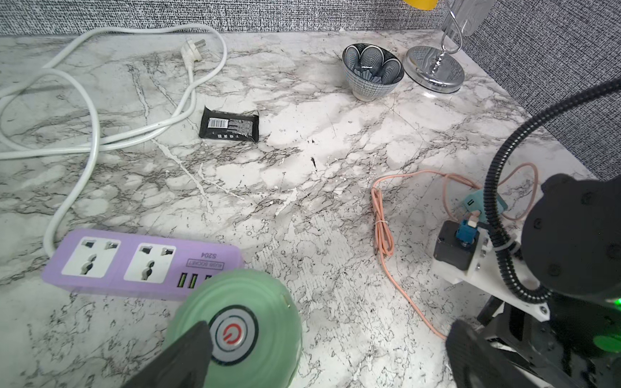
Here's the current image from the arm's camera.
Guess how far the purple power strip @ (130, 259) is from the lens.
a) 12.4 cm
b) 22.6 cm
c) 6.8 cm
b

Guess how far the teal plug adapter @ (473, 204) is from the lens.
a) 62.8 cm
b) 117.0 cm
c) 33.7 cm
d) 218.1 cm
c

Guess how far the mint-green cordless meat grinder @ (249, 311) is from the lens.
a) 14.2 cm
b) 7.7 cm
a

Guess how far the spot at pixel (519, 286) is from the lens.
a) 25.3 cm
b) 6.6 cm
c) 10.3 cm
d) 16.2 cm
d

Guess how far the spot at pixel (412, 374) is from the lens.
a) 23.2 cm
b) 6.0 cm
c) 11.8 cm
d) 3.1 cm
a

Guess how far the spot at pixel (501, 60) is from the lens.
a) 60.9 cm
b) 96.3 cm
a

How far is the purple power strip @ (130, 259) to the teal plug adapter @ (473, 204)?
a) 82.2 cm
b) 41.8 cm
b

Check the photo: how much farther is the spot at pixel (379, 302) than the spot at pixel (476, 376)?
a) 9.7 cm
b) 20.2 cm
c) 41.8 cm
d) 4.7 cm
b

